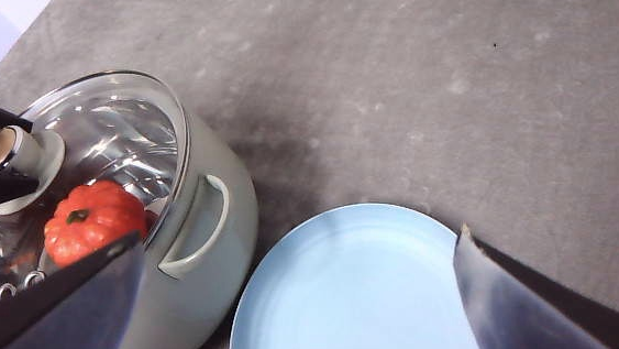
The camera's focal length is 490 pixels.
Q: Quick one: lateral offset from the jaws to the lid @ [119, 122]?
A: Measured left/right from the fingertips, the lid @ [119, 122] sits 17.1 centimetres to the left.
Q: Which way and how far, horizontally and vertically, to line the fingers up with the blue plate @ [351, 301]?
A: For a straight-on approach to the blue plate, shift the end effector 4.1 centimetres to the right and 18.1 centimetres down.
Q: In the direction the gripper is pointing, how far off is the lid @ [119, 122]?
A: Along where the gripper points, the separation between its tips and the lid @ [119, 122] is 33.3 centimetres.
